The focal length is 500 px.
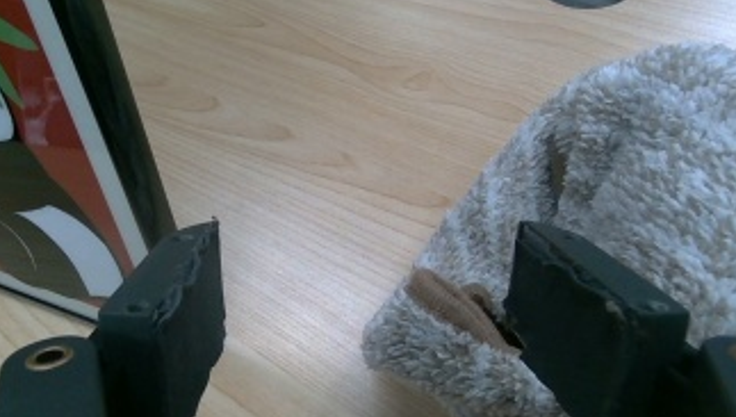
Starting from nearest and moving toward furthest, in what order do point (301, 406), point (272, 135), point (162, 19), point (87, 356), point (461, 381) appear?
point (87, 356), point (461, 381), point (301, 406), point (272, 135), point (162, 19)

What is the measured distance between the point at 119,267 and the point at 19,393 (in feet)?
0.410

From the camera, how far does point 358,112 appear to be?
245 mm

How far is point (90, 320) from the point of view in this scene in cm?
19.7

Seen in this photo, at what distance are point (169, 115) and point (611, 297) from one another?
9.53 inches

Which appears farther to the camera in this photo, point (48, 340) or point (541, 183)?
point (541, 183)

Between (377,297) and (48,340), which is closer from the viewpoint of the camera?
(48,340)

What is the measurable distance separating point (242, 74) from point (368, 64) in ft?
0.227

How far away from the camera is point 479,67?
25.3 cm

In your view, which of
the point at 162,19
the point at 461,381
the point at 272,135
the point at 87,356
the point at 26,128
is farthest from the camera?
the point at 162,19

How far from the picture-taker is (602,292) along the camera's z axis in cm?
7.4

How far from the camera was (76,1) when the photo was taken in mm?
118

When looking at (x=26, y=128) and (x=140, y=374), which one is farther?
(x=26, y=128)

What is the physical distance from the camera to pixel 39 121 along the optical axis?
143 millimetres

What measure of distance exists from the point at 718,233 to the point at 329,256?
128mm

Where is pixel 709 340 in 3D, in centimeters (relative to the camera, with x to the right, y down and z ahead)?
(4.5, 1.7, 6.8)

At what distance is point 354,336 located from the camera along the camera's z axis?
0.184 metres

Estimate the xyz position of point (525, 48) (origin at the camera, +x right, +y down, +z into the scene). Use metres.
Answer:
(0.077, -0.079, 0.256)

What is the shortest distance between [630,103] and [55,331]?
226mm

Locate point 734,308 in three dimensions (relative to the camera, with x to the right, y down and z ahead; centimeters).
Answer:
(7.9, 2.2, 11.2)

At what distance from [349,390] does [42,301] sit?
0.462ft

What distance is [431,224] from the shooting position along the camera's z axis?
0.207 meters

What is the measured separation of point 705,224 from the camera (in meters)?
0.122
